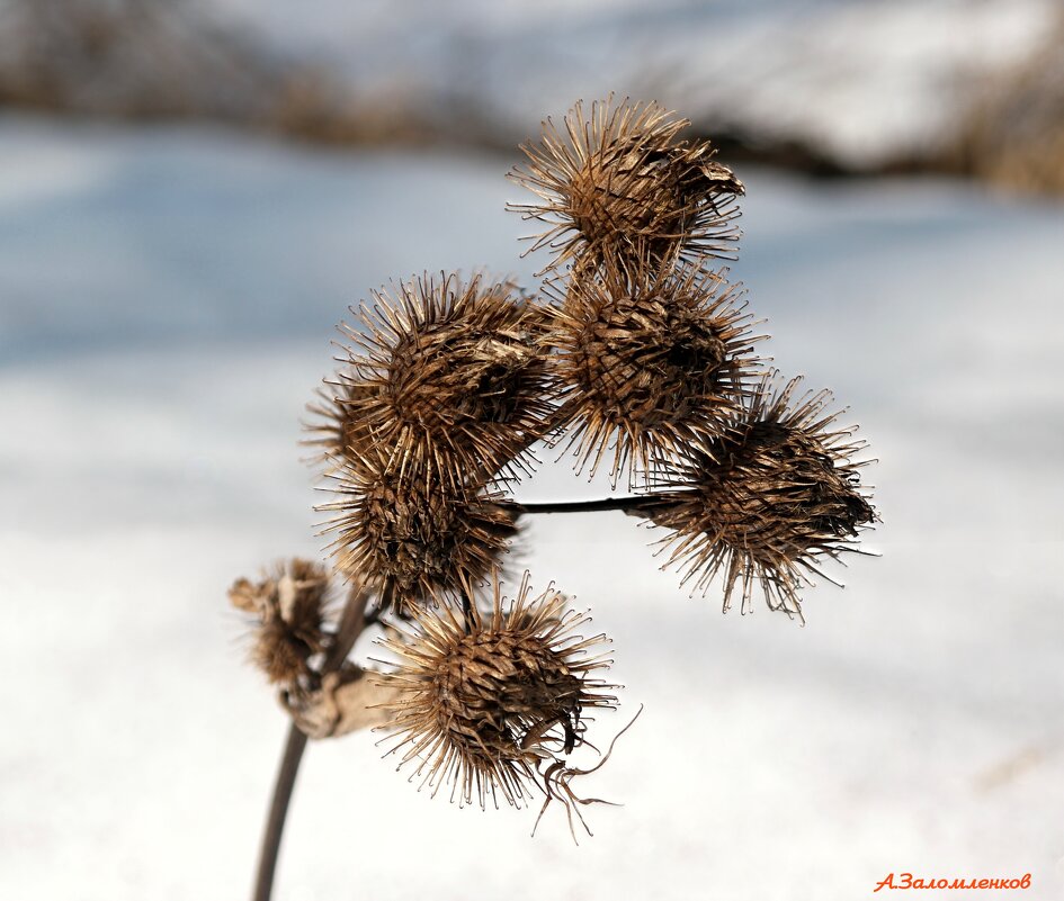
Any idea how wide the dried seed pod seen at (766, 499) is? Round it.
Approximately 1 inch.
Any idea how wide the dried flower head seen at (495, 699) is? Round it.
Approximately 1 inch.
